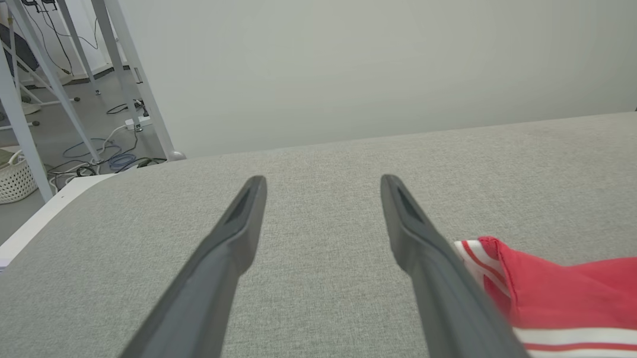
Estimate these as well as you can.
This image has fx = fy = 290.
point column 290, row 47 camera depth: 58.3 cm
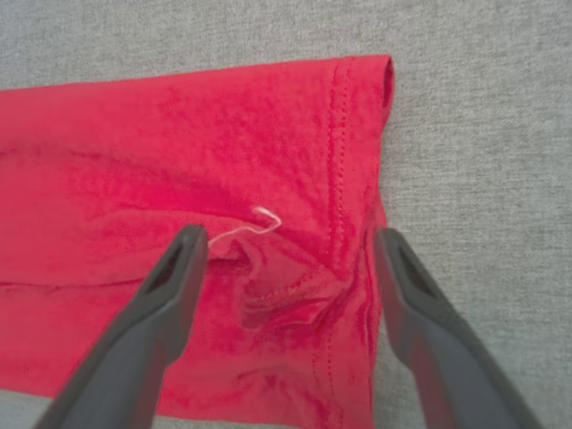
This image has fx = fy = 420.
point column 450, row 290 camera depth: 14.3 cm
